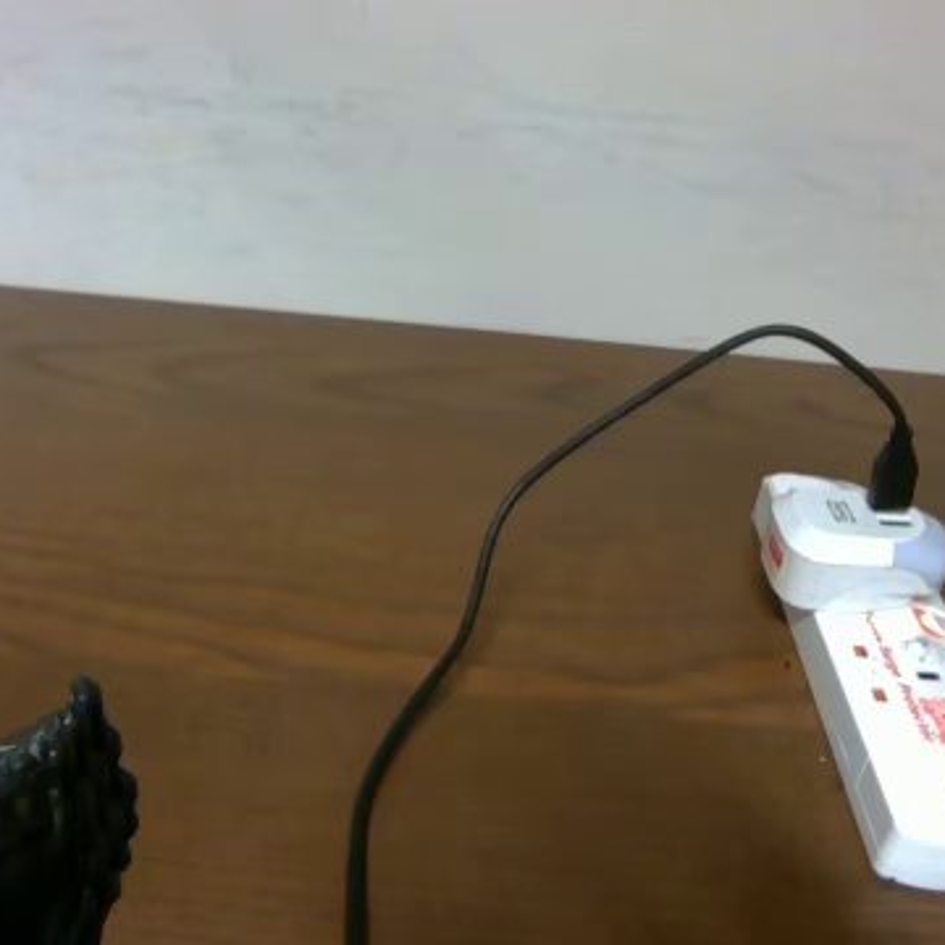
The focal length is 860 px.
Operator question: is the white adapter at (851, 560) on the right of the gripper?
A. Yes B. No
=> A
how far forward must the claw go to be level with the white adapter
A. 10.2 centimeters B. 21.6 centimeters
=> B
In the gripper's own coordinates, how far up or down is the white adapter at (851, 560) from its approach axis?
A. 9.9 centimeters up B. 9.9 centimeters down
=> B
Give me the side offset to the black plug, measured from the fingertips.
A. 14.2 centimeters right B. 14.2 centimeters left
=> A
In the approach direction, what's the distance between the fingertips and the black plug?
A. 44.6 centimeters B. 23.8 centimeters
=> B
